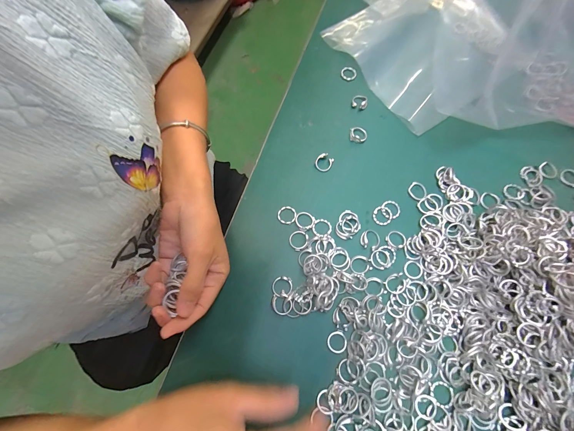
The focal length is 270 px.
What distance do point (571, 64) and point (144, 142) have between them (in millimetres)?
563

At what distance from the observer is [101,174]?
189mm

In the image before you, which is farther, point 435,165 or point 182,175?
point 435,165

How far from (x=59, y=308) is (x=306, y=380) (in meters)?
0.216

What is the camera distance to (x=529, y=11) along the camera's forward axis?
1.157ft

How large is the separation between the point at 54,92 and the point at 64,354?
112.1 cm

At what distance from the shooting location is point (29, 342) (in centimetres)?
18.5

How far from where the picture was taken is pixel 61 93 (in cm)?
16.7

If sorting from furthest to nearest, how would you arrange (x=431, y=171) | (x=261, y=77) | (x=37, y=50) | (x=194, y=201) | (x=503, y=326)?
(x=261, y=77)
(x=431, y=171)
(x=503, y=326)
(x=194, y=201)
(x=37, y=50)

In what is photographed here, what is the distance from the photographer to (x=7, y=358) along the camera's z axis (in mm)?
179

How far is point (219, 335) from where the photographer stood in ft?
0.899

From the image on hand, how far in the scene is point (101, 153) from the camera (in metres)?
0.187

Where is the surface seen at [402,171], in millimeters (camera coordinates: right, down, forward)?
(145, -55, 339)

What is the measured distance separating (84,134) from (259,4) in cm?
166.1

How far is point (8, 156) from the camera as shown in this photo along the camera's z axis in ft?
0.514

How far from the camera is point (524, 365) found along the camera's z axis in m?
0.259

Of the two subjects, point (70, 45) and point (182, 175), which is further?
point (182, 175)

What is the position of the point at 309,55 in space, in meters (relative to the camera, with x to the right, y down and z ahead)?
(0.034, -0.243, 0.413)

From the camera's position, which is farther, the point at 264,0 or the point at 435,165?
the point at 264,0

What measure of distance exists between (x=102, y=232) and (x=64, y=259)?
28mm

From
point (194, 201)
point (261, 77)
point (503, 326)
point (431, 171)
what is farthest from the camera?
point (261, 77)

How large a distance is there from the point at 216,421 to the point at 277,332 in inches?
4.24

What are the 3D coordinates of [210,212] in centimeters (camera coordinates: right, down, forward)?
(-7.2, -0.2, 25.5)
